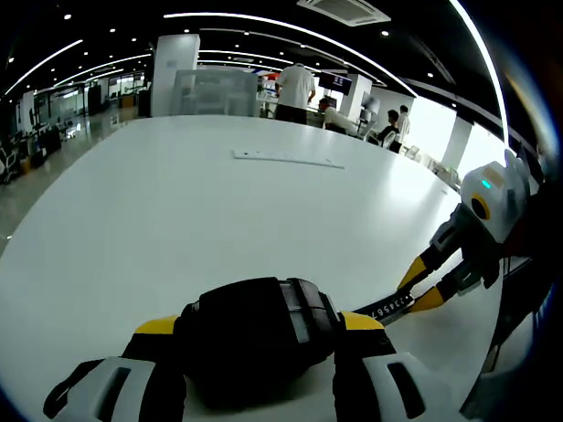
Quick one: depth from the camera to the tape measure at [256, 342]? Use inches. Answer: 2.4
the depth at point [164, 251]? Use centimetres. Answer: 16.5
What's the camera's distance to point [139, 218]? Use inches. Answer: 7.4
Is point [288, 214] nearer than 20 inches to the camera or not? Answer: yes
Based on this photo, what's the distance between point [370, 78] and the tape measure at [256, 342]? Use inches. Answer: 278.5
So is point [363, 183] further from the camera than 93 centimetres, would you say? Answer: no
